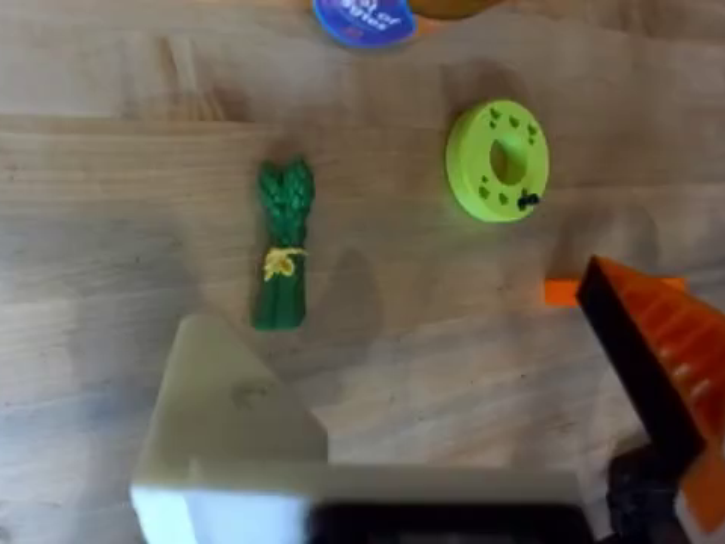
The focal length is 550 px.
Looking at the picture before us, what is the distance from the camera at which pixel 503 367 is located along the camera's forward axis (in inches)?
16.92

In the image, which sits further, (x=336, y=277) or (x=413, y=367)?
(x=413, y=367)

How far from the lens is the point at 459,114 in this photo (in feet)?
1.383

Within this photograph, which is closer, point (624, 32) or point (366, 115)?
point (366, 115)

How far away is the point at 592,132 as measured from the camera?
0.508m

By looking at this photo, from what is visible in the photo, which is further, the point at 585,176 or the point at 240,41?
the point at 585,176

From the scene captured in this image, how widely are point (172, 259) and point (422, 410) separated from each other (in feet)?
0.651

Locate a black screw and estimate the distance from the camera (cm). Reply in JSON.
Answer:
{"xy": [529, 198], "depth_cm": 42.3}

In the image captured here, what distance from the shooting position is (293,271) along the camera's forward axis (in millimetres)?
313

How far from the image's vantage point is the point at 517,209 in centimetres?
42.1

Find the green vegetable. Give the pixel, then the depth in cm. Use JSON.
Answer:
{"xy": [286, 245], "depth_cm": 31.4}

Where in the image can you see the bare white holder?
(230, 431)

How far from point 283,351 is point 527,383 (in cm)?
21.6

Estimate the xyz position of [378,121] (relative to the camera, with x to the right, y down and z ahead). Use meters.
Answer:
(0.010, -0.103, 0.380)

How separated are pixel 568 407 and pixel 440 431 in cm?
13.8

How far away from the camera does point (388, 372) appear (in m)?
0.370

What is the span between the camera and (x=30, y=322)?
0.256 meters

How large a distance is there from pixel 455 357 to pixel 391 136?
0.163m

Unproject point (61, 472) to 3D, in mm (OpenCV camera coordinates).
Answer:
(-148, 98, 260)

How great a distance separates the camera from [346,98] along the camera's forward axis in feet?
1.204
